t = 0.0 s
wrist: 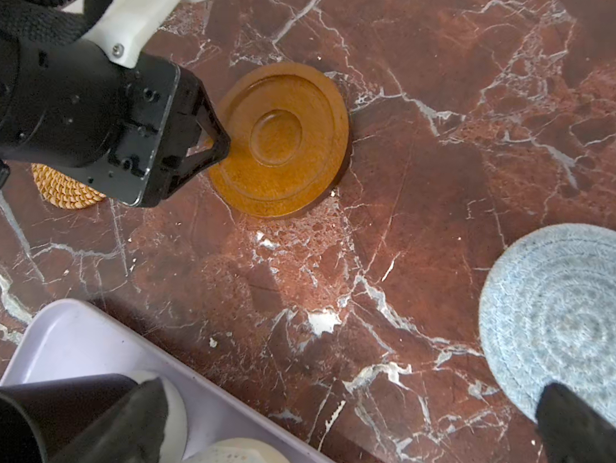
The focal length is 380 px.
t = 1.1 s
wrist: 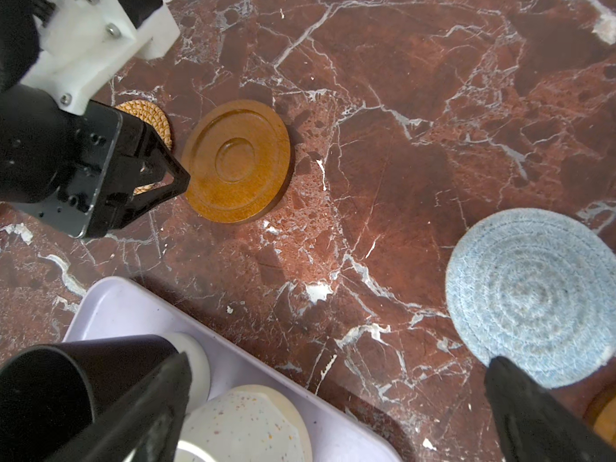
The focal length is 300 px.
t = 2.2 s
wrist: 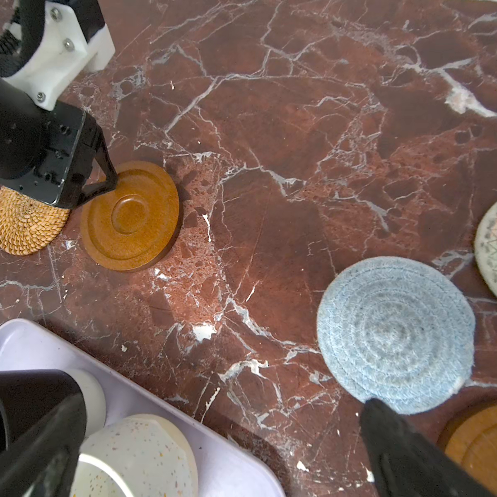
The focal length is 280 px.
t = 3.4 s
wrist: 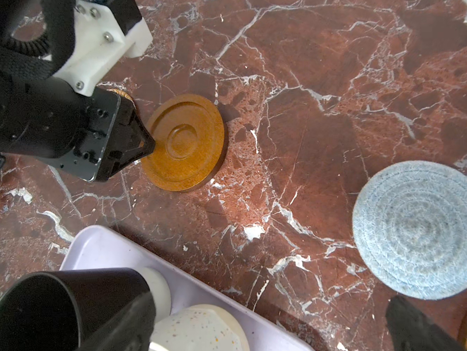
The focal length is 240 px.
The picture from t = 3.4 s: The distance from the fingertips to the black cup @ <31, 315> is 20.9 centimeters.
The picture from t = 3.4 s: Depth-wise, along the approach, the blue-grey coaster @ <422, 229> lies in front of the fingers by 9.3 centimeters.
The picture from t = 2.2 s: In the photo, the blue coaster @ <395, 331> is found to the right of the gripper.
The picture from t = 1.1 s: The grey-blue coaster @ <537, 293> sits 17.1 centimeters from the gripper's fingertips.
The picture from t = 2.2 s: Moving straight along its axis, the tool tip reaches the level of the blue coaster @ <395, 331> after 9.8 centimeters.
